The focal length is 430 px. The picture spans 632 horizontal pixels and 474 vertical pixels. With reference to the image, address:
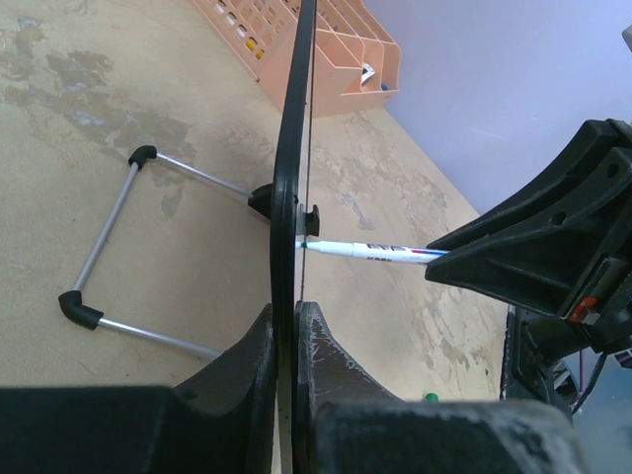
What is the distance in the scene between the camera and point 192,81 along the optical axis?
1.440 ft

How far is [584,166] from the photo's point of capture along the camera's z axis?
0.23 meters

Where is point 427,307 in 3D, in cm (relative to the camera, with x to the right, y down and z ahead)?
(12.7, 8.1, 48.4)

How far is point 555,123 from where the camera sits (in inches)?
28.26

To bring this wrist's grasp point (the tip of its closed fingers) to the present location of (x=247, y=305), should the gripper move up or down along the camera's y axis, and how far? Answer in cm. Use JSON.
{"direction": "down", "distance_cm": 2.5}

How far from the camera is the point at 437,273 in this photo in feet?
0.85

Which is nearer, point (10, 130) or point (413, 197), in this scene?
point (10, 130)

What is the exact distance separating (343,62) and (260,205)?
0.837ft

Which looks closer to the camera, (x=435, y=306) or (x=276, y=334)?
(x=276, y=334)

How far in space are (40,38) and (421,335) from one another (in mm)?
437

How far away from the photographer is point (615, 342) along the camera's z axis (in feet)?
1.62

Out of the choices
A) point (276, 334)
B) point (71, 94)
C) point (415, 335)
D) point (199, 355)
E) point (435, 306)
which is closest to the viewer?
point (276, 334)

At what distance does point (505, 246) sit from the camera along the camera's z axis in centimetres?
23.9

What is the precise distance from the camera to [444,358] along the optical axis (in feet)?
1.47

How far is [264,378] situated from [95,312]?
0.645 ft

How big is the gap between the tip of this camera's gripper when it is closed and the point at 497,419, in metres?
0.12

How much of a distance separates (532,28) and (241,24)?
0.47 metres

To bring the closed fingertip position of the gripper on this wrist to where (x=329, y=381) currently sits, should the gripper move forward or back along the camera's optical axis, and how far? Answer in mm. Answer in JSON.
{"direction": "back", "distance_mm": 68}

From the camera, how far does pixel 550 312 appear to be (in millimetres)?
245

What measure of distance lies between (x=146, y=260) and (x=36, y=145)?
10.5 cm

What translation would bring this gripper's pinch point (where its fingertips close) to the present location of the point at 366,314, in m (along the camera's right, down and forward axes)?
(0.056, 0.048, 0.260)

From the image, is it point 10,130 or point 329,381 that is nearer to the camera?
point 329,381

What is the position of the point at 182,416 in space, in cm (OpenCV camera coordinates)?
(-1.2, 1.6, 3.8)

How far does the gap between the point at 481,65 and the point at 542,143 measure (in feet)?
0.57

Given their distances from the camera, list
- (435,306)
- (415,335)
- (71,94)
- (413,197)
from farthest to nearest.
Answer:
(413,197), (435,306), (415,335), (71,94)

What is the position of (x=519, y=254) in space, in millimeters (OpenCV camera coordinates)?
(116, 10, 240)

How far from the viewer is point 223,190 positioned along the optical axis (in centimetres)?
37.6
